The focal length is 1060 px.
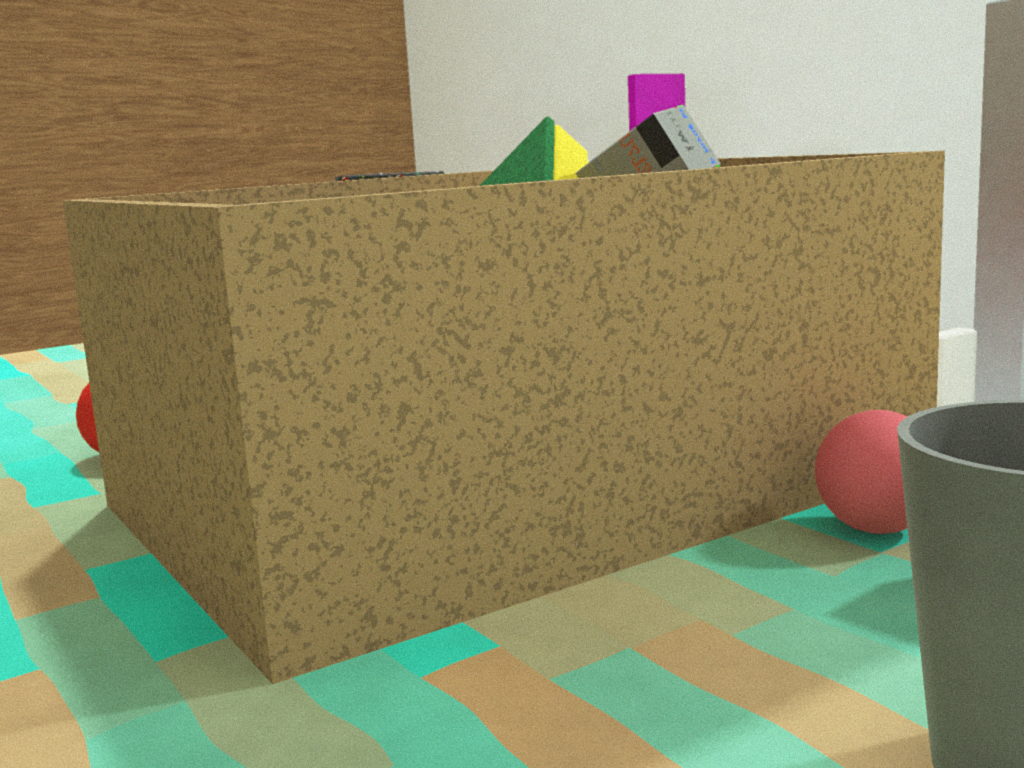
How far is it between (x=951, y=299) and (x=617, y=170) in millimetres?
3315

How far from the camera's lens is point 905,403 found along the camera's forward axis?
0.557 m

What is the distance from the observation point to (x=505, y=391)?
0.417m

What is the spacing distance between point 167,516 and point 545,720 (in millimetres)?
216

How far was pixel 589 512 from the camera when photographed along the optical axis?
45.0 centimetres

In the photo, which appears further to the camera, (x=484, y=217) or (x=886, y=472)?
(x=886, y=472)

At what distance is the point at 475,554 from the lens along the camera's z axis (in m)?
0.421

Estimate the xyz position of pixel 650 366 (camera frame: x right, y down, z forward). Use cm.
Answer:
(6.0, -0.8, 45.6)

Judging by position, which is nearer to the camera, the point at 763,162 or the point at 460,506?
the point at 460,506

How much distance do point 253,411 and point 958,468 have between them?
0.223 meters

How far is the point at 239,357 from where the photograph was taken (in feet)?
1.168

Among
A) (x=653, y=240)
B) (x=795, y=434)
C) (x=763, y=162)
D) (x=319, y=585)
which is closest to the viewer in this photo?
(x=319, y=585)

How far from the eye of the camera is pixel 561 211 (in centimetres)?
41.9

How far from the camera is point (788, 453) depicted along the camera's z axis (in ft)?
1.683

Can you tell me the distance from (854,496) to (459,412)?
0.612 feet

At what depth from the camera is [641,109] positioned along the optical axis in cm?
289.1

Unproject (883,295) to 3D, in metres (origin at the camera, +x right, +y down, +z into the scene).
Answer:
(0.187, -0.045, 0.534)
